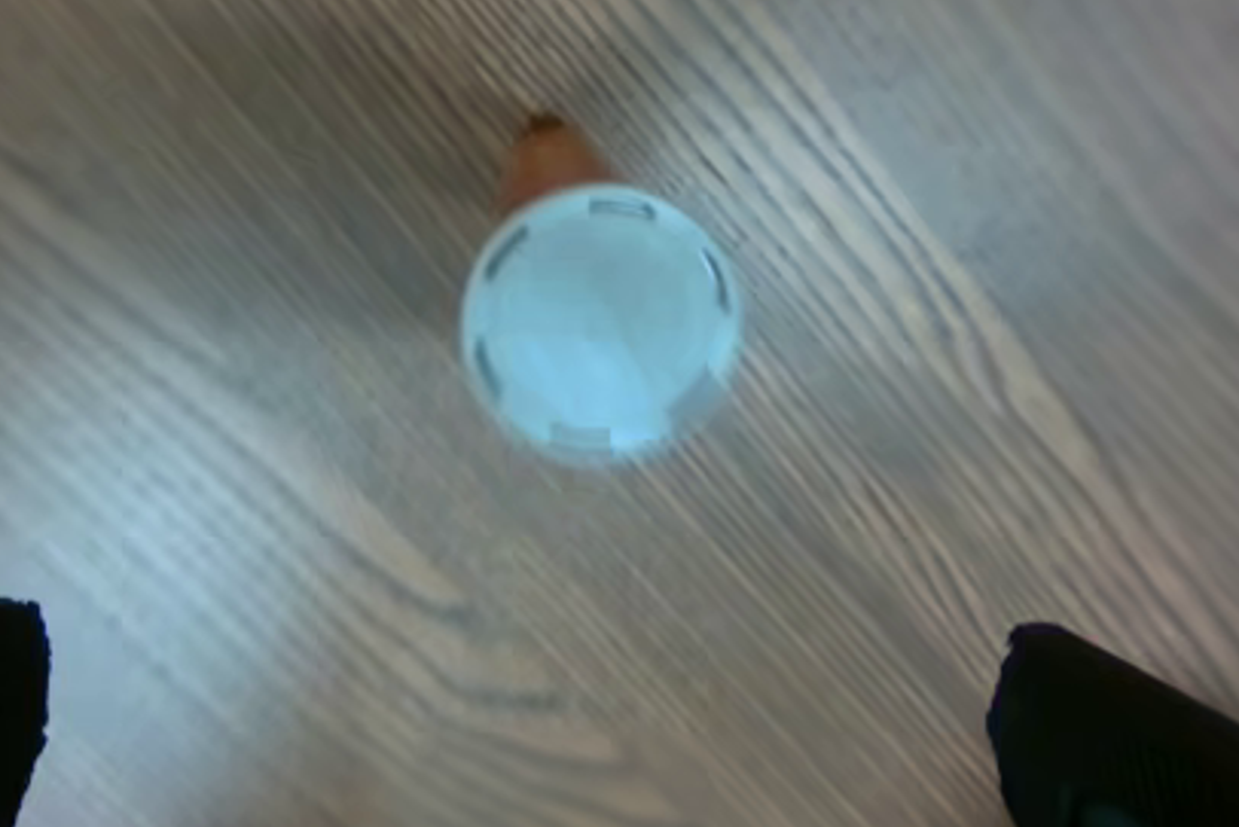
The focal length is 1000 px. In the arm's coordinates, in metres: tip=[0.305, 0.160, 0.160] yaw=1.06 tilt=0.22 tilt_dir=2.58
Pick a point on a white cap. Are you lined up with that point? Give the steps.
White cap: pixel (605, 300)
Going straight down, the gripper lands at: (506, 289)
Error right in the image ≈ 0.012 m
Error up in the image ≈ 0.028 m
Image right, in the arm's axes = (cos(yaw), sin(yaw)) = (cos(1.06), sin(1.06)) = (0.489, 0.872)
Image up, in the arm's axes = (-sin(yaw), cos(yaw)) = (-0.872, 0.489)
Move = error right · image right + error up · image up = 0.012 · (0.489, 0.872) + 0.028 · (-0.872, 0.489) = (-0.019, 0.024) m
New position = tip + move = (0.305, 0.160) + (-0.019, 0.024) = (0.286, 0.184) m
Distance to move = √((-0.019)² + 0.024²) = 0.031 m
Lined up (within 0.02 m)? 0.031 ≥ 0.02, so no
